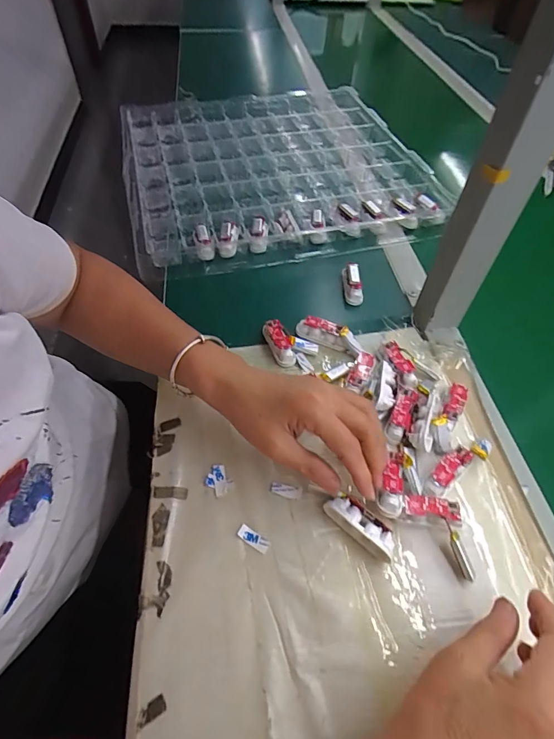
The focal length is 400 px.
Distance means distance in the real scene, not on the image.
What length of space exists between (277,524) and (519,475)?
222mm

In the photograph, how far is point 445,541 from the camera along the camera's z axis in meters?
0.330

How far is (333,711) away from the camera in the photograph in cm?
26.3

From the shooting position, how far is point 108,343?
391 millimetres

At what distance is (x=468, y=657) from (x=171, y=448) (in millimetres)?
267

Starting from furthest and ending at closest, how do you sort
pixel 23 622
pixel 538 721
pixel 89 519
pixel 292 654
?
1. pixel 89 519
2. pixel 23 622
3. pixel 292 654
4. pixel 538 721

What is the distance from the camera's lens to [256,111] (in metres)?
0.780

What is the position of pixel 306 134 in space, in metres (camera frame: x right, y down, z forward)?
(0.056, -0.438, 0.744)

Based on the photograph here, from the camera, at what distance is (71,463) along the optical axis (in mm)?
401

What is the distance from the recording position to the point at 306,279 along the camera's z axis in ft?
1.756

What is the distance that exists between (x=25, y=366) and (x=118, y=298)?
11.3cm

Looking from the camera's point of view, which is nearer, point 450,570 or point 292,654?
point 292,654

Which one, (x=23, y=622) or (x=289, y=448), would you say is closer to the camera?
(x=289, y=448)

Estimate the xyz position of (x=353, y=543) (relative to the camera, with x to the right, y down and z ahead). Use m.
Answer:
(0.062, 0.141, 0.327)

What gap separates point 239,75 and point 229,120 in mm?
588

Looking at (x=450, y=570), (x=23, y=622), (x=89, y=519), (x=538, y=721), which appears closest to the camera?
(x=538, y=721)

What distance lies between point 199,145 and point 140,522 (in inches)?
24.58

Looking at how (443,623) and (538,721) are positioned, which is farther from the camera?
(443,623)

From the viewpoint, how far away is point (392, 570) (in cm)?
31.2

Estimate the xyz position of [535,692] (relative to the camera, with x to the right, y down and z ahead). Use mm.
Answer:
(131, 164, 204)

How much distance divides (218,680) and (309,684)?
0.202 ft

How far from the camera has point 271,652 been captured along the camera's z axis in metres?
0.281

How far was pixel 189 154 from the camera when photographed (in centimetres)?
68.4
